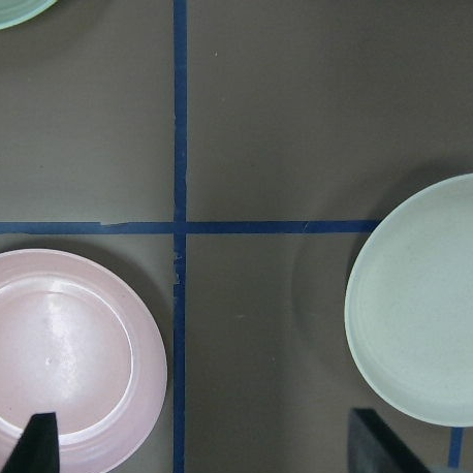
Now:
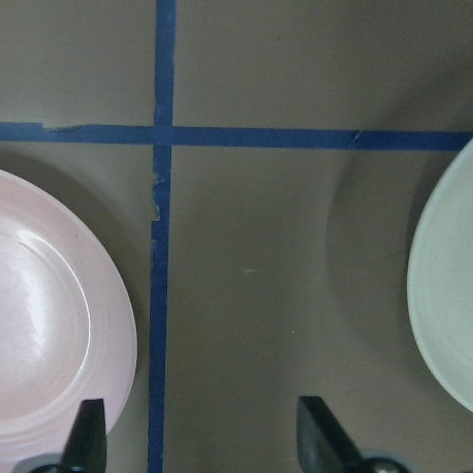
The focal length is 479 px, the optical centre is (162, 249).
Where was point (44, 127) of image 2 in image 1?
[101, 224]
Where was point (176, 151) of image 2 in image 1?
[189, 237]
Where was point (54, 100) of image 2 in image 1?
[108, 208]
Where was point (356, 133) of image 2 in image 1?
[306, 223]
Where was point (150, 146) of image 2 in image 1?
[171, 234]
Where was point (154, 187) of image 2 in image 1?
[174, 261]
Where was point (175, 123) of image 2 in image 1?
[187, 219]
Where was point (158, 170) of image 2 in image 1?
[177, 250]
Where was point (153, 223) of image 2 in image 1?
[174, 286]
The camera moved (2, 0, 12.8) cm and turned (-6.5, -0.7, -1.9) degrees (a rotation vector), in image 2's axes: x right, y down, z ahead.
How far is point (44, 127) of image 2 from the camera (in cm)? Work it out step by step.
Match in image 1: (101, 224)
Lens distortion: small
With the camera's turn undone = (101, 224) rotated by (6.5, 0.7, 1.9) degrees = (108, 167)
Shift in x = 108 - 44 = 64 px
Pixels from centre = 108 - 162 = -54 px
Depth = (focal length × move right - pixels from centre × move ahead) / shift = (479 × 2 - (-54) × 12.8) / 64 = (958 - (-691.2)) / 64 = 1649.2 / 64 = 25.8 cm
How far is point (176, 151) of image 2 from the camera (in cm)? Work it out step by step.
Match in image 1: (189, 237)
Lens distortion: small
With the camera's turn undone = (189, 237) rotated by (6.5, 0.7, 1.9) degrees = (196, 183)
Shift in y = 183 - 151 = 32 px
Pixels from centre = 183 - 249 = -66 px
Depth = (focal length × move down - pixels from centre × move ahead) / shift = (479 × 0 - (-66) × 12.8) / 32 = (0 - (-844.8)) / 32 = 844.8 / 32 = 26.4 cm
